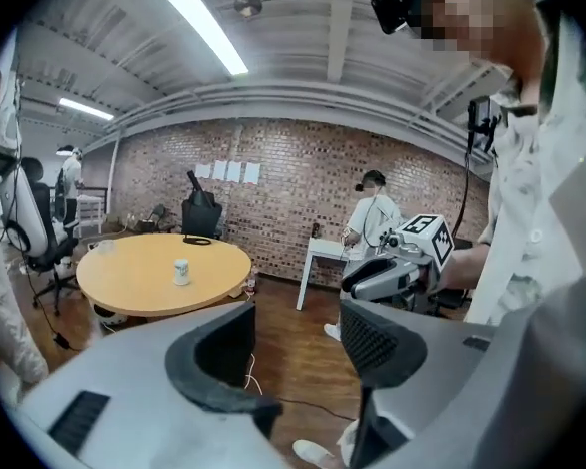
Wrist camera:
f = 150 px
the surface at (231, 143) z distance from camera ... 2.01 m
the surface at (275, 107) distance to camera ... 1.84 m
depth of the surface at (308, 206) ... 2.03 m
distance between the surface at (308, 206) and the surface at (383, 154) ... 1.32 m
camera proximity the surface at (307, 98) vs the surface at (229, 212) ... the surface at (307, 98)
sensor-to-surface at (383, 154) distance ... 1.78 m
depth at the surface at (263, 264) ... 2.24 m
